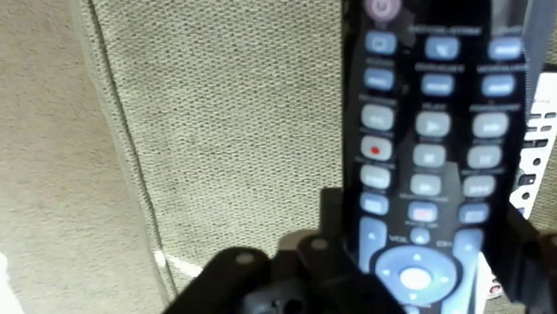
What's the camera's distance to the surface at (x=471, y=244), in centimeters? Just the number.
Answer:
13.3
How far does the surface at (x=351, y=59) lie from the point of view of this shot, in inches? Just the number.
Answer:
4.8
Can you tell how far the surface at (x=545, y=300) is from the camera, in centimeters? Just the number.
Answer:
10.0
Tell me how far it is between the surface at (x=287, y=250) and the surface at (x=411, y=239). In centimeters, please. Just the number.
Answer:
3.6
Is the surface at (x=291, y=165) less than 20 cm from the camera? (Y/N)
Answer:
N
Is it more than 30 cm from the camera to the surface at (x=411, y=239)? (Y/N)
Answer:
N
